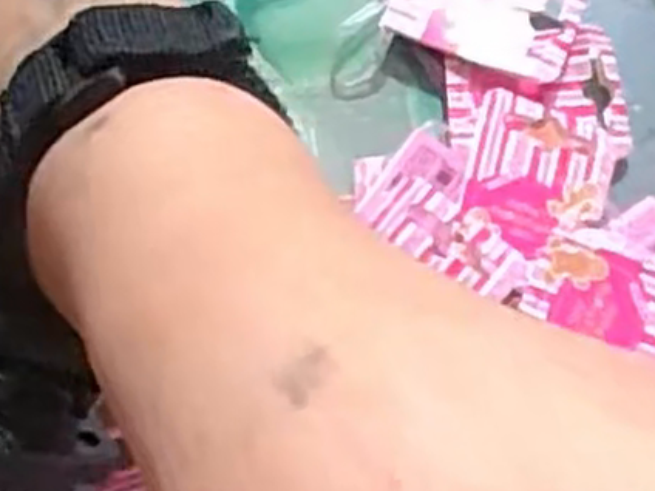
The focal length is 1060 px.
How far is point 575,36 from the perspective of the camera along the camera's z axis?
357 mm

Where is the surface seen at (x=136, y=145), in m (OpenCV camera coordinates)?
(-0.029, -0.015, 0.159)

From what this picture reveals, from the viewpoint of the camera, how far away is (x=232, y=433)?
11.7cm

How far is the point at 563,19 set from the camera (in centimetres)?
36.2

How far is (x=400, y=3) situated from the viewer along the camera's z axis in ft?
1.182

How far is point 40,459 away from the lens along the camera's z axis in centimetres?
19.0

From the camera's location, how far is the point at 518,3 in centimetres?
36.1

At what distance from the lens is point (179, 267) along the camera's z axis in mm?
137

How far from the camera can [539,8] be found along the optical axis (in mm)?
363

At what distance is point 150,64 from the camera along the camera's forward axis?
171 millimetres
